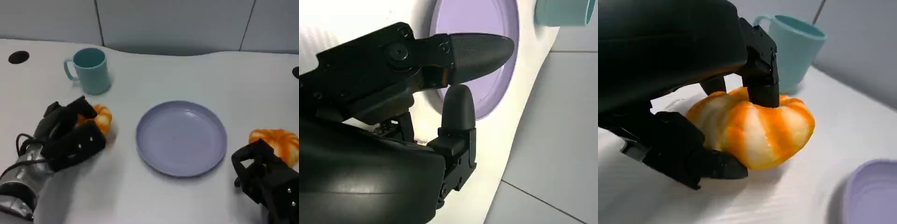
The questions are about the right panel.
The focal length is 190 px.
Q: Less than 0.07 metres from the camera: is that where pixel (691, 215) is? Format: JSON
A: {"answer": false}
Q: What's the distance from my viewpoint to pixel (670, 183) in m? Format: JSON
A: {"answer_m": 0.147}
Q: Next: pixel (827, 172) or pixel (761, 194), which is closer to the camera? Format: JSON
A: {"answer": "pixel (761, 194)"}
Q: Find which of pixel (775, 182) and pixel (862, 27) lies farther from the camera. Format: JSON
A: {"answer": "pixel (862, 27)"}
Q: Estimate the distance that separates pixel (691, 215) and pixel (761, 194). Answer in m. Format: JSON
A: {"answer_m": 0.059}
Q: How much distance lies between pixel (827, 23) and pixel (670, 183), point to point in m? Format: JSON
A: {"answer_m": 0.364}
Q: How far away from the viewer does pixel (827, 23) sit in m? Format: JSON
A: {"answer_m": 0.343}
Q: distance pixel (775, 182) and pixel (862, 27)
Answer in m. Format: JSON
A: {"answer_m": 0.305}
